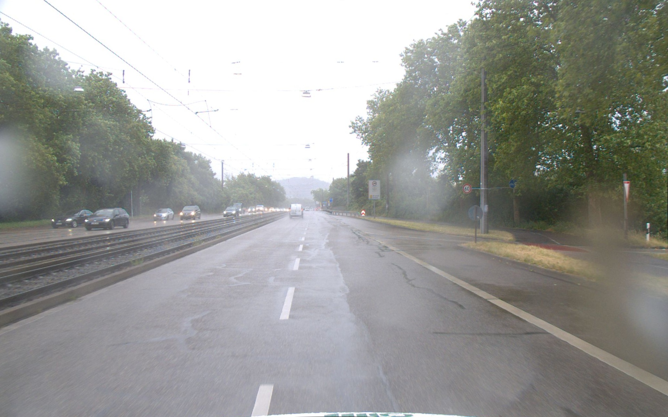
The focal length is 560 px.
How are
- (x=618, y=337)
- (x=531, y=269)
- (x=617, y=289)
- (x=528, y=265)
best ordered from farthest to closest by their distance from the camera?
(x=528, y=265), (x=531, y=269), (x=617, y=289), (x=618, y=337)

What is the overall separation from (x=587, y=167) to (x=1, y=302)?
30112 millimetres

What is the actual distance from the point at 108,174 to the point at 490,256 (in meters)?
61.7

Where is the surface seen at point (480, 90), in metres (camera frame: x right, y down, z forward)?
(9.56, -7.40, 38.11)

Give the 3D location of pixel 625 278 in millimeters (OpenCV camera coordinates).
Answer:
(5424, 1333, 10675)

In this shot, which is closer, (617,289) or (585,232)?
(617,289)

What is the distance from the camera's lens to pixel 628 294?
10066mm

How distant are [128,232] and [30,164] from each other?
86.4ft

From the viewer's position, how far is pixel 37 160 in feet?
150

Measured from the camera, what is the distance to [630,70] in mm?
18676

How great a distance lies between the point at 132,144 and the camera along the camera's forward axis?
227 feet

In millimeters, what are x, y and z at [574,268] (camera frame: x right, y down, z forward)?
(5318, 1371, 12732)

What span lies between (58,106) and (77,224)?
42.2 ft

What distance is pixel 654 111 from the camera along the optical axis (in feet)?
114

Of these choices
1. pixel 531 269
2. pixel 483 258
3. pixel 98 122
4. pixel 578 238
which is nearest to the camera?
pixel 531 269

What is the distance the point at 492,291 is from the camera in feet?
33.9

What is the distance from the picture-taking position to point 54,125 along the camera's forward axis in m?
57.0

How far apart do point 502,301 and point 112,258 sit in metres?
12.3

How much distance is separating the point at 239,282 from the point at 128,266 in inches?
181

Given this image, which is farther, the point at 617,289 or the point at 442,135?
the point at 442,135

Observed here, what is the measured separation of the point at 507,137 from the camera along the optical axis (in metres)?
36.3

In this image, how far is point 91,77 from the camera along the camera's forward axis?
69.4 metres

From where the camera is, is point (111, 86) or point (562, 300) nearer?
point (562, 300)
